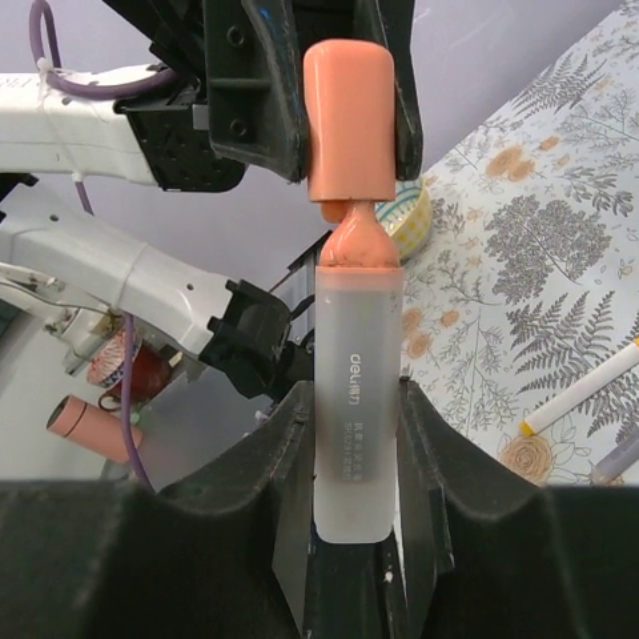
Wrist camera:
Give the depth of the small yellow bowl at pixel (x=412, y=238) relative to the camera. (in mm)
roughly 566 millimetres
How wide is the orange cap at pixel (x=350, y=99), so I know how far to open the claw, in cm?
roughly 2.1 centimetres
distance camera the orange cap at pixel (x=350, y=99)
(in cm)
roughly 12.7 centimetres
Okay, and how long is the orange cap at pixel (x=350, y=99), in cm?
roughly 3.8 centimetres
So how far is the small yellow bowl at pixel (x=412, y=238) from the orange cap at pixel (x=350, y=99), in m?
roughly 0.444 metres
